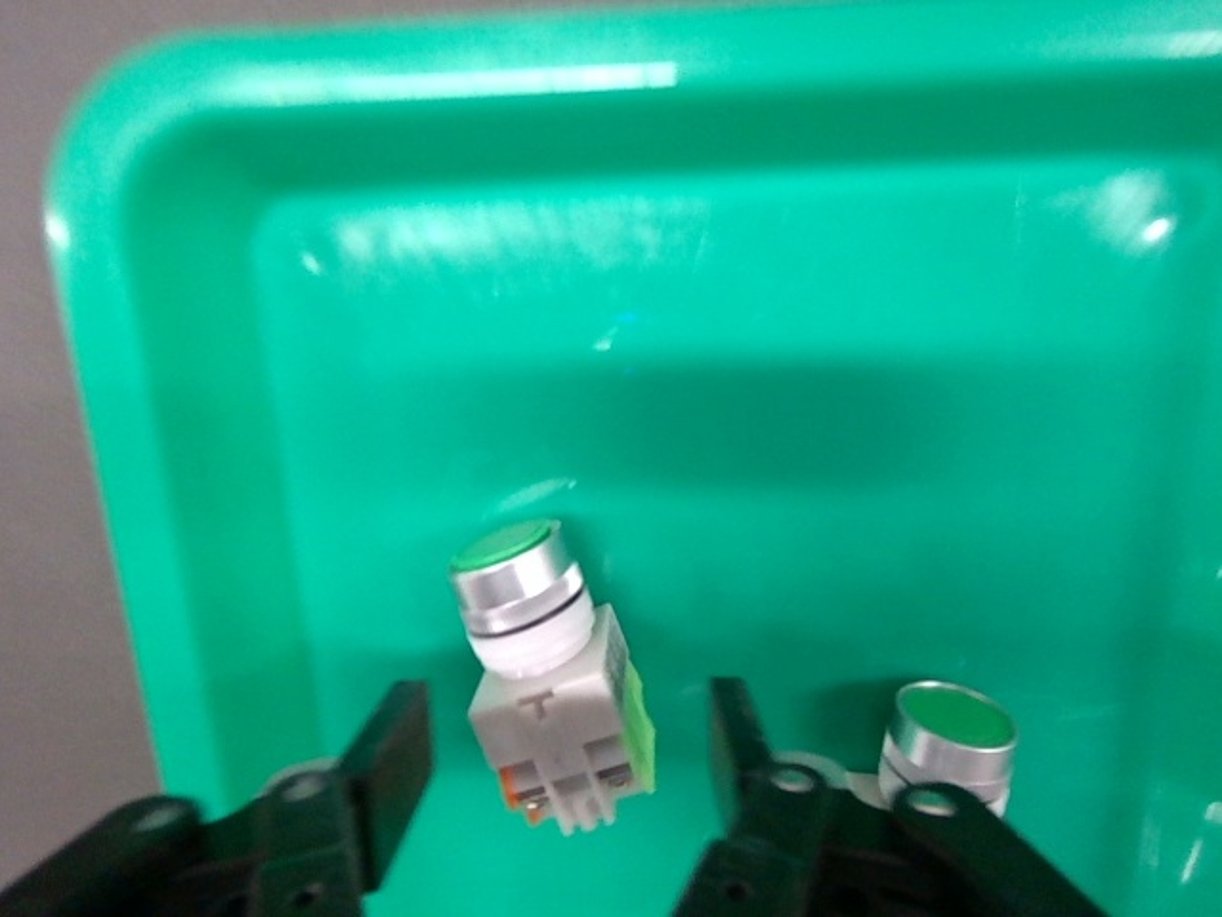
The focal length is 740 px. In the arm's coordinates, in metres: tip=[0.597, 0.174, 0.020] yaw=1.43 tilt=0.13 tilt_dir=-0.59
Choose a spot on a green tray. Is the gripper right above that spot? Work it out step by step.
Green tray: pixel (825, 304)
Where the gripper would land: (570, 746)
Gap right in the image ≈ 0.058 m
Gap up in the image ≈ 0.095 m
Image right, in the arm's axes = (cos(yaw), sin(yaw)) = (cos(1.43), sin(1.43)) = (0.140, 0.990)
Image up, in the arm's axes = (-sin(yaw), cos(yaw)) = (-0.990, 0.140)
Move = gap right × image right + gap up × image up = 0.058 × (0.140, 0.990) + 0.095 × (-0.990, 0.140) = (-0.086, 0.071) m
New position = tip + move = (0.597, 0.174) + (-0.086, 0.071) = (0.511, 0.245) m
Distance to move = √((-0.086)² + 0.071²) = 0.112 m
Lined up (within 0.02 m)? 0.112 ≥ 0.02, so no
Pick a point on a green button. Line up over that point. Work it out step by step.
Green button: pixel (516, 539)
Where the gripper would land: (570, 746)
Gap right in the image ≈ -0.012 m
Gap up in the image ≈ 0.045 m
Image right, in the arm's axes = (cos(yaw), sin(yaw)) = (cos(1.43), sin(1.43)) = (0.140, 0.990)
Image up, in the arm's axes = (-sin(yaw), cos(yaw)) = (-0.990, 0.140)
Move = gap right × image right + gap up × image up = -0.012 × (0.140, 0.990) + 0.045 × (-0.990, 0.140) = (-0.046, -0.006) m
New position = tip + move = (0.597, 0.174) + (-0.046, -0.006) = (0.551, 0.168) m
Distance to move = √((-0.046)² + (-0.006)²) = 0.046 m
Lined up before the move (within 0.02 m)? 0.046 ≥ 0.02, so no
